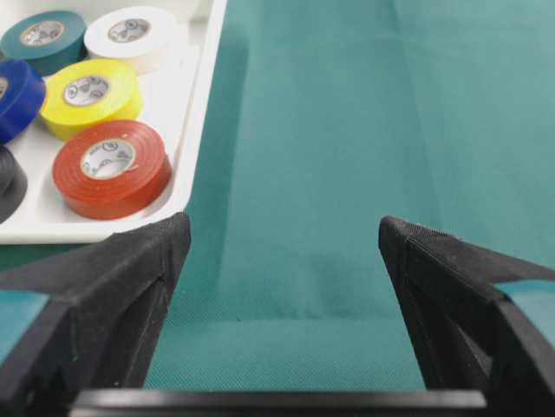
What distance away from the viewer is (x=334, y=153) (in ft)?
1.23

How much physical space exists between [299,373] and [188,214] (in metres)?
0.13

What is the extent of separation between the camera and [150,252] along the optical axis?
0.13 m

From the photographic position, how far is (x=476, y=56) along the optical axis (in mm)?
429

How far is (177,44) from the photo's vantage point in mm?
470

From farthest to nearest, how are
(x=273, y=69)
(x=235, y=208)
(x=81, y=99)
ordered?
(x=273, y=69) > (x=81, y=99) > (x=235, y=208)

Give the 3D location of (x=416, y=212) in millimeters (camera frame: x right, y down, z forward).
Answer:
(91, 5, 337)

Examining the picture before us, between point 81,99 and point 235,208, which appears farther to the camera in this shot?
point 81,99

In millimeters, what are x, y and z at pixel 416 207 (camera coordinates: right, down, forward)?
(91, 1, 339)

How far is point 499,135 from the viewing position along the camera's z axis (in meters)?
0.37

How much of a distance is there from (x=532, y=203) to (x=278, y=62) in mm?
220

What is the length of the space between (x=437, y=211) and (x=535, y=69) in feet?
0.54

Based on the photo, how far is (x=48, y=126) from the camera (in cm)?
40.2

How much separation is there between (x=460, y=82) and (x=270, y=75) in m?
0.14

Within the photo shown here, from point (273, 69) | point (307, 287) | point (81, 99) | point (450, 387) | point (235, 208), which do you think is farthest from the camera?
point (273, 69)

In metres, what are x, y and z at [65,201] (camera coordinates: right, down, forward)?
(-0.135, -0.003, 0.367)

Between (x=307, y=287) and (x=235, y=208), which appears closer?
(x=307, y=287)

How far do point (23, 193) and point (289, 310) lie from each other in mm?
200

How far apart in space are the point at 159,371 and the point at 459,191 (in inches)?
8.20

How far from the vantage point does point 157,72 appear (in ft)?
1.48

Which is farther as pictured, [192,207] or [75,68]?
[75,68]

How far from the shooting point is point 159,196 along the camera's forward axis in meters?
0.36

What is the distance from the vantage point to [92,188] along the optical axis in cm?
34.8
